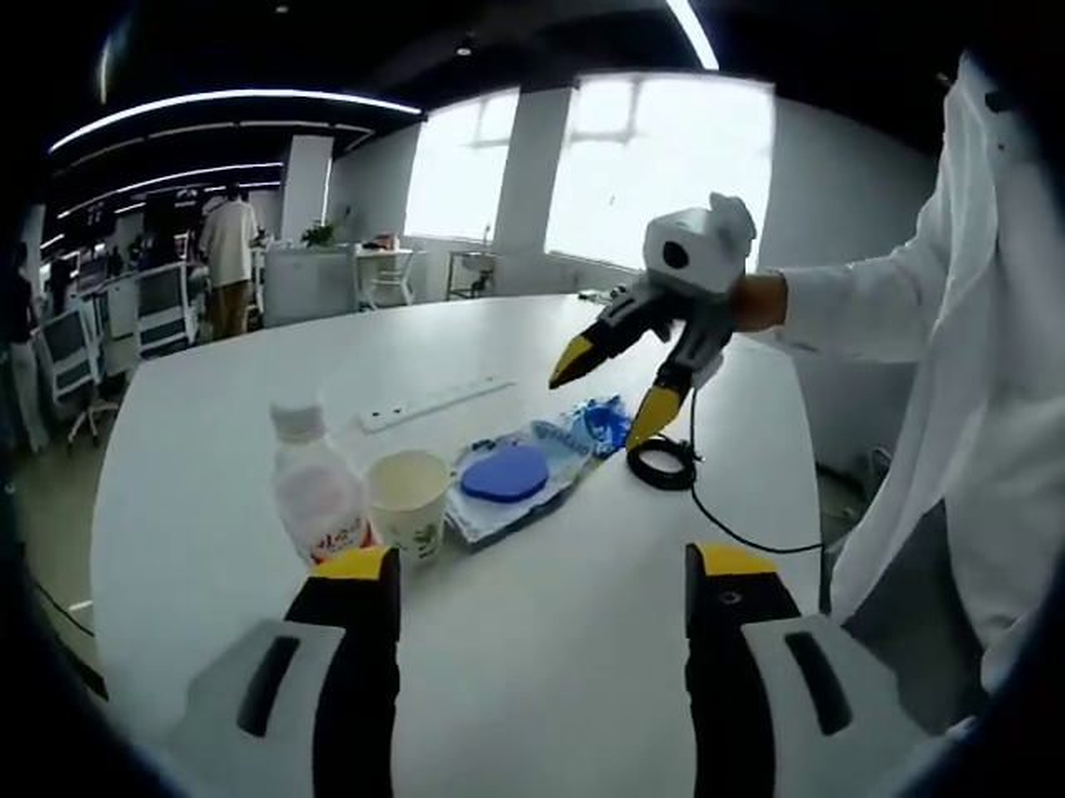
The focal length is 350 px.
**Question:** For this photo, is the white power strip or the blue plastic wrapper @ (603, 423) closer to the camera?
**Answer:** The white power strip.

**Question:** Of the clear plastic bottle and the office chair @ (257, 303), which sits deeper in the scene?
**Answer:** The office chair.

